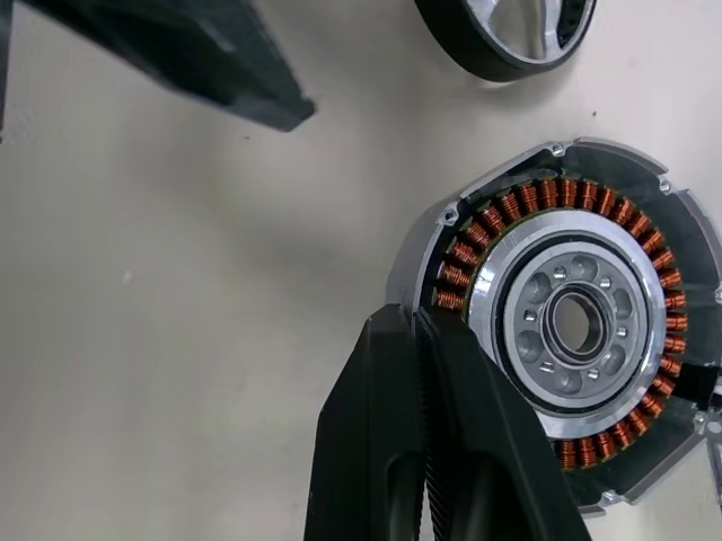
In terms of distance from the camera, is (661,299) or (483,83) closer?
(661,299)

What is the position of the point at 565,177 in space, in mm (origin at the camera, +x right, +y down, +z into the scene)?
(53, -24, 112)

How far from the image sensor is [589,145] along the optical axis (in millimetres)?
117

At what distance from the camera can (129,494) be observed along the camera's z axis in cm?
10.4

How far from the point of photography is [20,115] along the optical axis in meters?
0.10

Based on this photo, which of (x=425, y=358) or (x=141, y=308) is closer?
(x=425, y=358)

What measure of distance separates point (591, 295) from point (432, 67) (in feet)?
0.29

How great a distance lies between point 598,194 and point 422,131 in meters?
0.06

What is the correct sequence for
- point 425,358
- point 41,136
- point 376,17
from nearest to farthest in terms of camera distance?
point 425,358 < point 41,136 < point 376,17

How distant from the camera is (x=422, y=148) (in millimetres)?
142

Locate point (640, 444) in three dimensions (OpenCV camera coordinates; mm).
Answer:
(74, 45, 113)

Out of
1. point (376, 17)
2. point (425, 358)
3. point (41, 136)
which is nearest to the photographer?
point (425, 358)

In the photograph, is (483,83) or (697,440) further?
(483,83)

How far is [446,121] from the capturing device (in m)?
0.15

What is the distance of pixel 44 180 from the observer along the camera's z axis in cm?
10.5

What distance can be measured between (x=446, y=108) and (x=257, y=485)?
127mm

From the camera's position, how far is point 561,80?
0.17 meters

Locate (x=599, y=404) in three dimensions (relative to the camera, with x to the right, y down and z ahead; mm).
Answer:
(60, 33, 108)

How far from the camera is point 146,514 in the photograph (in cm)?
10.5

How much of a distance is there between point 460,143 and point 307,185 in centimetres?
5.6

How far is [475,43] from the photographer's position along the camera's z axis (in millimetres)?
134

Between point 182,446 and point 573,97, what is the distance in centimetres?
17.7

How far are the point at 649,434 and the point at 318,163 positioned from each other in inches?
4.54
